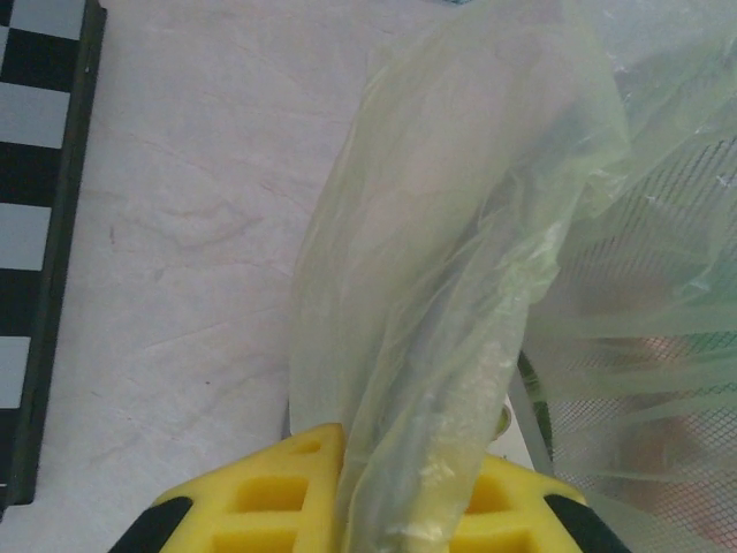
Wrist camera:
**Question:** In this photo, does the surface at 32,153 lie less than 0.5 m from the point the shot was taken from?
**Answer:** Yes

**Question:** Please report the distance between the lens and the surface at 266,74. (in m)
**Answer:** Roughly 0.378 m

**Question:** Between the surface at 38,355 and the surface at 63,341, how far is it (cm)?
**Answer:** Roughly 2.8 cm

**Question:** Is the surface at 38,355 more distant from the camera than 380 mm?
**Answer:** No

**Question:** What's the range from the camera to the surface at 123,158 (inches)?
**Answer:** Roughly 13.1 in

